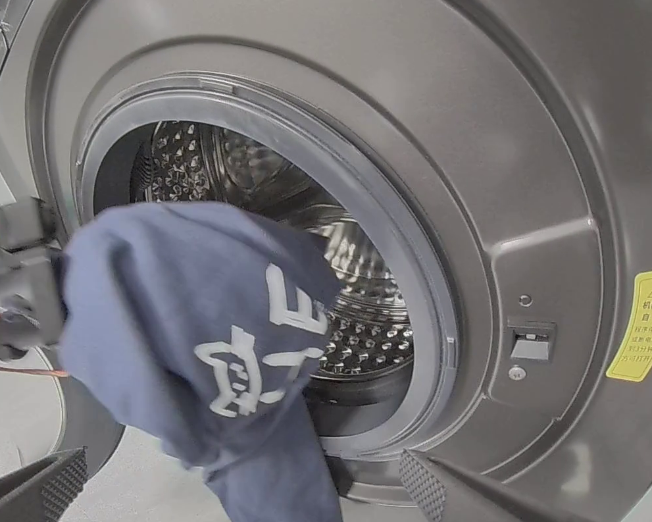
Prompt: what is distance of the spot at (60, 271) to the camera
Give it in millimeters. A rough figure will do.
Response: About 155 mm

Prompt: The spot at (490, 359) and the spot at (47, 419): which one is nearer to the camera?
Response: The spot at (490, 359)

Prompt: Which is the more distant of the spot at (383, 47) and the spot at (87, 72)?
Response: The spot at (87, 72)

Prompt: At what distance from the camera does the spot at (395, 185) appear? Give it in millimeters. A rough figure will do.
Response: About 140 mm

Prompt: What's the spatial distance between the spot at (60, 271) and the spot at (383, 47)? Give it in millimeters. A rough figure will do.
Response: About 193 mm

